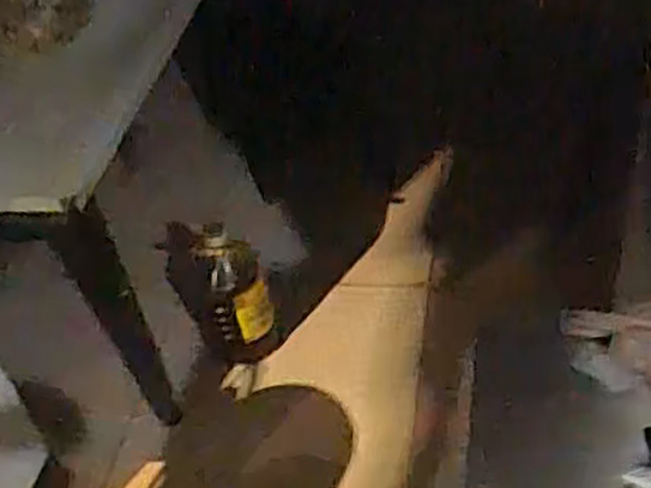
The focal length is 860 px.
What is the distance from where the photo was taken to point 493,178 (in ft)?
5.911

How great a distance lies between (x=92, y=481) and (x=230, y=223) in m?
0.629

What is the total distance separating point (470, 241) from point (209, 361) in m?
0.631

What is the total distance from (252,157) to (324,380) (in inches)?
20.09

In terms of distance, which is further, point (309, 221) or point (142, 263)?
point (309, 221)

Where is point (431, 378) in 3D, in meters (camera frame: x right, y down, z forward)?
(0.227, 0.286, 1.844)

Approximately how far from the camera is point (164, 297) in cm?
186.3

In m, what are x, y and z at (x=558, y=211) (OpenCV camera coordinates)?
(0.493, -0.069, 1.784)

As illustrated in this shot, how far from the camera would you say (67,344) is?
1871 millimetres

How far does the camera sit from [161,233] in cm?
183.9

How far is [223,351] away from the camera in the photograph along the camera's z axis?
1.875m

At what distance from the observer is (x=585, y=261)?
1782 millimetres

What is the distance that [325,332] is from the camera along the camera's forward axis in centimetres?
192.8

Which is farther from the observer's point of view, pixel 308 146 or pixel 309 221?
pixel 309 221

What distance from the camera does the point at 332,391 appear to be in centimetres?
188.9

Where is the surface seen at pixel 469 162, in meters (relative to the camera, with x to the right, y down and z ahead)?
(0.310, -0.176, 1.819)

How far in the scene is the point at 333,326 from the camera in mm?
1919

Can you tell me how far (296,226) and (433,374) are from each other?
487mm

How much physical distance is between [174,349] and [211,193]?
14.64 inches

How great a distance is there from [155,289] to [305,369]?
364 mm

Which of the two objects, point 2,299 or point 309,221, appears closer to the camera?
point 2,299
